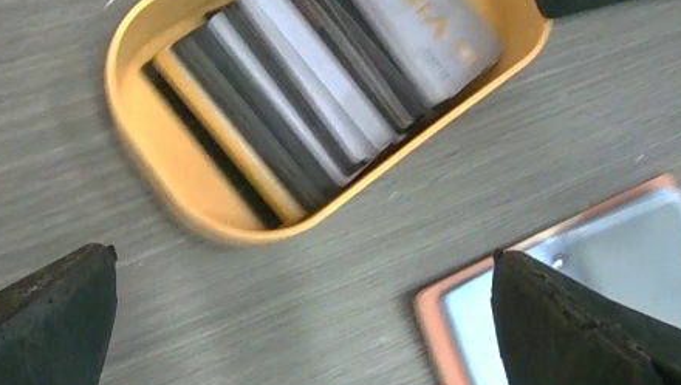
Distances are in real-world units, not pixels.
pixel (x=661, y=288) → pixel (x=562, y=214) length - 5.4 cm.
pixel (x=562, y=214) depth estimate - 32.2 cm.
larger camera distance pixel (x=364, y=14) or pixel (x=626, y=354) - Pixel (x=364, y=14).
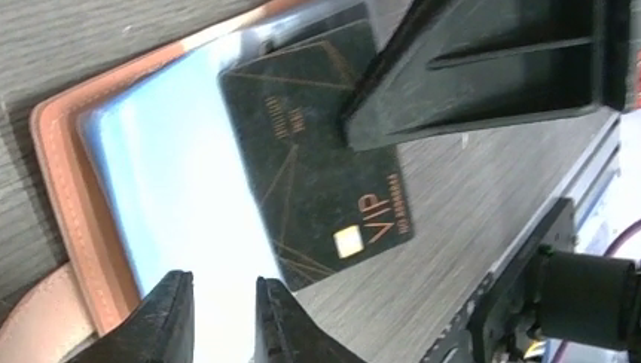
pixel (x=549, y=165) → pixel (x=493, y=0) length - 33.9 cm.
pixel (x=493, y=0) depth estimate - 20.9 cm.
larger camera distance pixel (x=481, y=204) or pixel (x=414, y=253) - Pixel (x=481, y=204).
